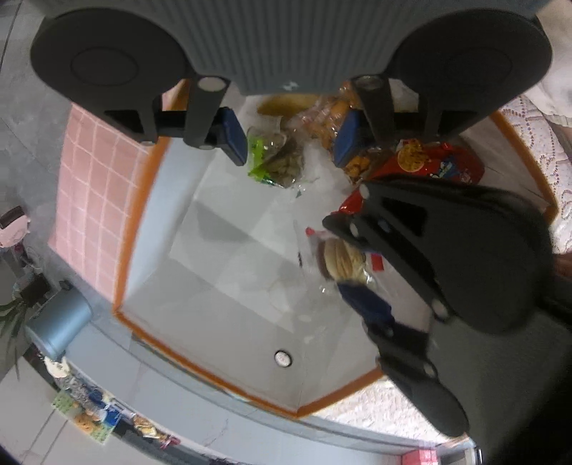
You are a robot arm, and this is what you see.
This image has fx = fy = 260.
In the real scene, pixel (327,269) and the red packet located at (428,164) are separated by 0.118 m, point to point.
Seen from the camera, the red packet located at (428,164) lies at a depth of 0.194 m.
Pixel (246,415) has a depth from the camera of 1.316 m.
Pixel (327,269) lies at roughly 0.188 m from the camera.
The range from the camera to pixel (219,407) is 1.288 m.
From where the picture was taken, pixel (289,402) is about 0.235 m away.
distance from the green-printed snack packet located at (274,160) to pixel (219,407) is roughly 1.630 m
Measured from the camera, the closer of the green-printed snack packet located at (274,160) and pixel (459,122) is pixel (459,122).
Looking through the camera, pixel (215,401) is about 1.287 m away.
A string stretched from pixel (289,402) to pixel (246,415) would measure 1.486 m.
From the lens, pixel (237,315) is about 0.299 m away.
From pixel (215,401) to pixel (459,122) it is 1.701 m.
